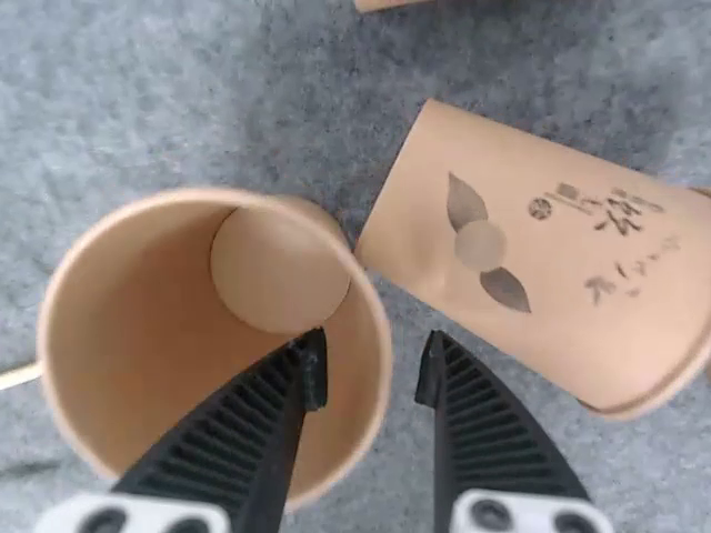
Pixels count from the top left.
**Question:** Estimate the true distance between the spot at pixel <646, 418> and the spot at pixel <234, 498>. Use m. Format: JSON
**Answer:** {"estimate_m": 0.184}

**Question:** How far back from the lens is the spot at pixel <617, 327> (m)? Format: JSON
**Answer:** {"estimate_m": 0.120}

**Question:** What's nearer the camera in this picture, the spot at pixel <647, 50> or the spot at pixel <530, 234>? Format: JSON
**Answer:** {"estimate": "spot at pixel <530, 234>"}

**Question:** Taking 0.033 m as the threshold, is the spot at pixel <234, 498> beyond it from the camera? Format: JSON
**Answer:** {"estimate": true}

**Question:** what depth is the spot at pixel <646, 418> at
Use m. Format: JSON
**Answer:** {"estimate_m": 0.204}

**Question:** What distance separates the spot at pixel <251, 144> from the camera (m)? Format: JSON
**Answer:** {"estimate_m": 0.178}

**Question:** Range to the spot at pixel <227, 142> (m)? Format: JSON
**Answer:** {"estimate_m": 0.178}

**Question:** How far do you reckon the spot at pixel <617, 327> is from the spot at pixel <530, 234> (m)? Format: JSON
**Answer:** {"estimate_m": 0.030}

